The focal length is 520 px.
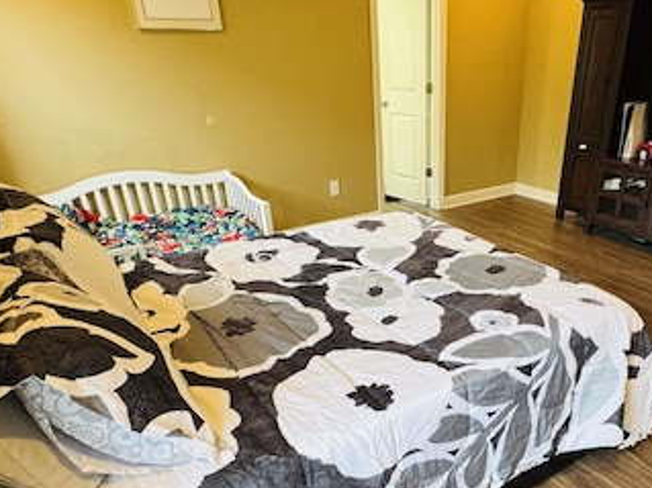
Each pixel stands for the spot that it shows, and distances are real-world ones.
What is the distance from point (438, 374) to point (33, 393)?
94cm

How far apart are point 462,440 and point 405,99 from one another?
13.6 feet

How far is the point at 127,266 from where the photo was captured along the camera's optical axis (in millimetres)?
2724

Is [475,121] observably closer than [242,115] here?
No

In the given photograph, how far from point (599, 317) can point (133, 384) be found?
4.70 ft

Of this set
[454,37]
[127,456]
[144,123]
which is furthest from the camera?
[454,37]

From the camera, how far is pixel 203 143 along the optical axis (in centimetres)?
390

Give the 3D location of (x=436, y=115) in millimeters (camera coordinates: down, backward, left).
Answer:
(-1100, -4783, -1033)

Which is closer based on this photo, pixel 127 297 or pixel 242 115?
pixel 127 297

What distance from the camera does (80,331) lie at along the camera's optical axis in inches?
47.5

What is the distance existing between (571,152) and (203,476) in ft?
13.4

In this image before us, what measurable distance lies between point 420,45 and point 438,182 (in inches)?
44.9

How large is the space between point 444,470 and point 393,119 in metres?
4.38

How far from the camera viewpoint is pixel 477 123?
196 inches

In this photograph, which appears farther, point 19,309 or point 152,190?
point 152,190

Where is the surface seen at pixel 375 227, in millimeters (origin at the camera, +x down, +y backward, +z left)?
(-62, -2672, -273)

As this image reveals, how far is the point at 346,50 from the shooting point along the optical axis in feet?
13.9

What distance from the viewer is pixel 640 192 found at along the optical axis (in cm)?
360

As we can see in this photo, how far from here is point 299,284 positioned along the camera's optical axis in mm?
2101

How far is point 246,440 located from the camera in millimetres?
1230

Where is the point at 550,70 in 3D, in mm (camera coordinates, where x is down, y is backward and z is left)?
(-1561, -4827, -2107)

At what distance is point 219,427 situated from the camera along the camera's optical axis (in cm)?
126

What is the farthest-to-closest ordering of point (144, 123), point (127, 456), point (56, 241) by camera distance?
point (144, 123) → point (56, 241) → point (127, 456)
